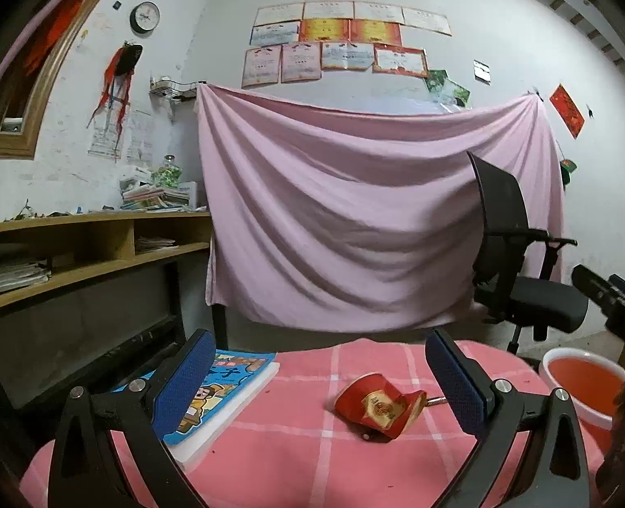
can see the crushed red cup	yes
